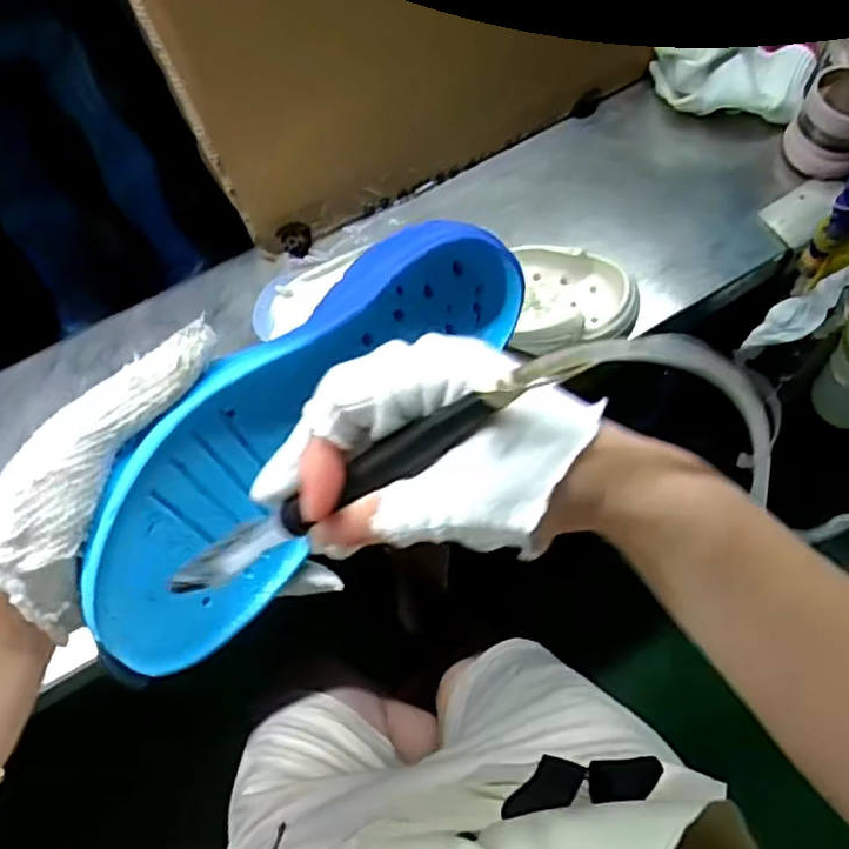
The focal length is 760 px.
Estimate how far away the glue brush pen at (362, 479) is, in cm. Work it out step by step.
Edges: (171, 584), (579, 351)
Real size parallel to the image plane ≈ 16.6 cm
Size in pixels = √((579 - 171)² + (584 - 351)²) = 470 px
Depth = focal length · real size / size in pixels = 760 · 16.6 / 470 = 26.8 cm
